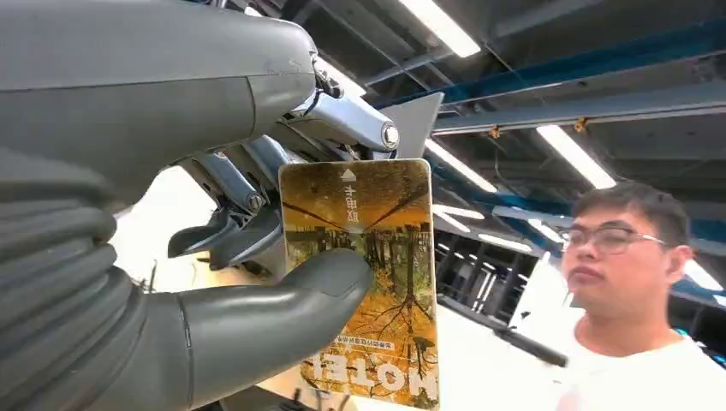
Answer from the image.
pixel x=669, y=238 range from camera: 54.0 centimetres
sensor-to-pixel x=672, y=249 distance: 53.9 centimetres
spatial distance pixel x=669, y=238 to pixel x=672, y=249: 1.7 centimetres
